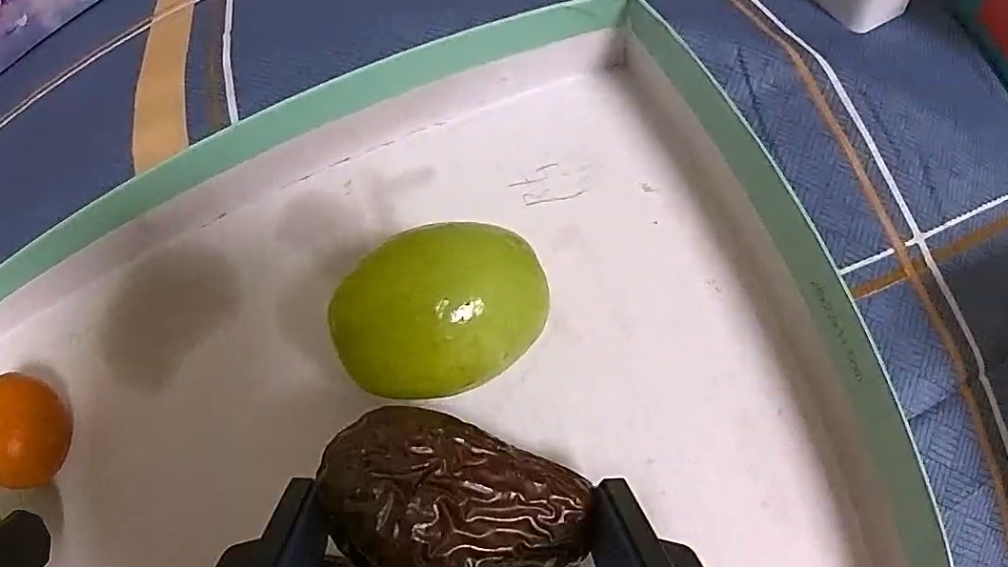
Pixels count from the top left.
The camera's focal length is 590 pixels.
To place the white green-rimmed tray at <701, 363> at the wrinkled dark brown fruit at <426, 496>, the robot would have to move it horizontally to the left in the image.
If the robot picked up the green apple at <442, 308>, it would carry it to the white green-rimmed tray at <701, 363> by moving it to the right in the frame.
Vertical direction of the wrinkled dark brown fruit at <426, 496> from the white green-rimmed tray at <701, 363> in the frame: down
